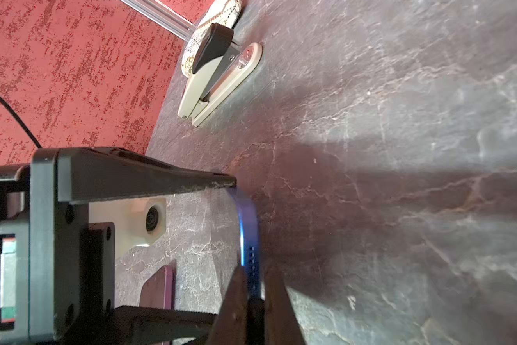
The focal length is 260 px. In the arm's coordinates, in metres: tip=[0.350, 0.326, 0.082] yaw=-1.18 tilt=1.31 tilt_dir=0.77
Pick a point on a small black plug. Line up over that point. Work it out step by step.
Small black plug: at (256, 313)
Spot straight below the gripper: (367, 301)
Error right in the picture ≈ 0.010 m (as if seen from straight overhead; perspective puts the point's pixel left of the landing spot)
Error up in the picture ≈ -0.010 m
Picture right, in the arm's axes = (cos(yaw), sin(yaw)) = (cos(-1.18), sin(-1.18)) = (0.381, -0.925)
Picture up, in the arm's axes = (-sin(yaw), cos(yaw)) = (0.925, 0.381)
Move = error right × picture right + error up × picture up = 0.010 × (0.381, -0.925) + (-0.010) × (0.925, 0.381) = (-0.005, -0.013) m
Goal = tip + move = (0.350, 0.326) + (-0.005, -0.013) = (0.345, 0.313) m
Distance to move = √((-0.005)² + (-0.013)²) = 0.014 m
Already lined up (within 0.02 m)? 0.014 < 0.02, so yes
